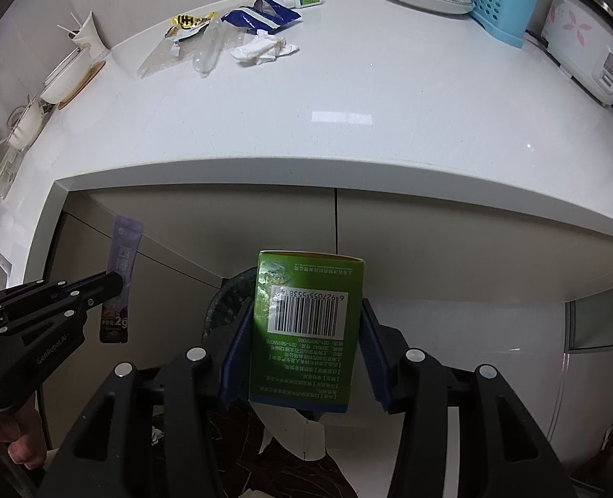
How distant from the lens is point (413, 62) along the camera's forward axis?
0.201m

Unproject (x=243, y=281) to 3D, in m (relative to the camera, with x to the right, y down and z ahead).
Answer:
(-0.124, 0.064, 0.489)

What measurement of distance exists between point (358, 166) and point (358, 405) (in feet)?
3.116

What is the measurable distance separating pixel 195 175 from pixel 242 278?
12.11 inches

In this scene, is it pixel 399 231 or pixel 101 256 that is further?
pixel 101 256

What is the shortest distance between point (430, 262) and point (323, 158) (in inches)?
12.85

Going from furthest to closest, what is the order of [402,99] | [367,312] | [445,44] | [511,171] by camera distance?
[445,44]
[402,99]
[511,171]
[367,312]

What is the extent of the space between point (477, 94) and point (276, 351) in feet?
0.932

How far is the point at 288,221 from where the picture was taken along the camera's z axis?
332mm

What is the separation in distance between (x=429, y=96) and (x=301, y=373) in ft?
0.774

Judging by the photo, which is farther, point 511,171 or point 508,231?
point 508,231

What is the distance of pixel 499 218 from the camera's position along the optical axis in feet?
0.741

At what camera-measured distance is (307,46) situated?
0.225m

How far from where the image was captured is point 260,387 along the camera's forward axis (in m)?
0.101

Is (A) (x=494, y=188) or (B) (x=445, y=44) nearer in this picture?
(A) (x=494, y=188)

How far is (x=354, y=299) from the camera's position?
0.103m

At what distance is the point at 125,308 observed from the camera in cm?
16.0

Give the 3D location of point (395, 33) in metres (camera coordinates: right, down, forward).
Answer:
(0.115, -0.279, 0.227)

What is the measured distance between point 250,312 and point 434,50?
338mm

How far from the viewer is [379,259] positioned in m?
0.433

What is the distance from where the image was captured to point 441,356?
84.0 centimetres

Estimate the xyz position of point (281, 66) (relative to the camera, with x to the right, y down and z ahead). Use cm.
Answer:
(-2.6, -18.9, 21.5)

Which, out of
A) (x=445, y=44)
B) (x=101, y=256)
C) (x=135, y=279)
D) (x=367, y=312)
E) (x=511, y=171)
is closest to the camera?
(x=367, y=312)
